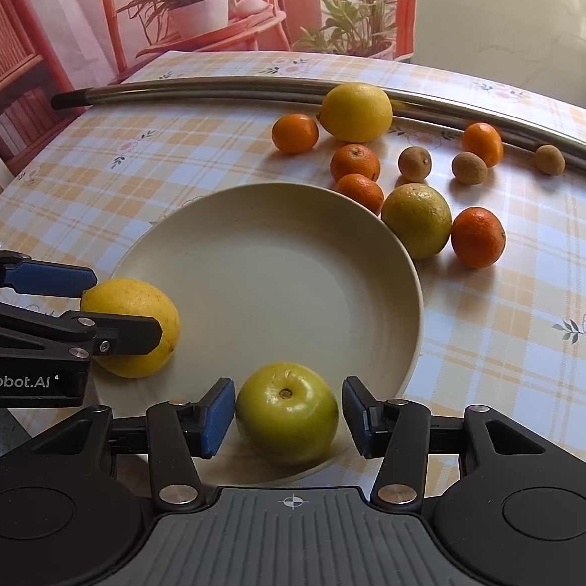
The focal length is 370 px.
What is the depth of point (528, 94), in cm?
34.2
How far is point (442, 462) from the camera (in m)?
0.167
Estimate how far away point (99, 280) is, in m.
0.272
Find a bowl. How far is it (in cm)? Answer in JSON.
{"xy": [271, 272], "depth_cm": 24.4}
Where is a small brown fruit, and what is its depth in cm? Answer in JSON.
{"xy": [470, 169], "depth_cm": 24.9}
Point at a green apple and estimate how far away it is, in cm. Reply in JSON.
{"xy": [287, 411], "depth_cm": 11.9}
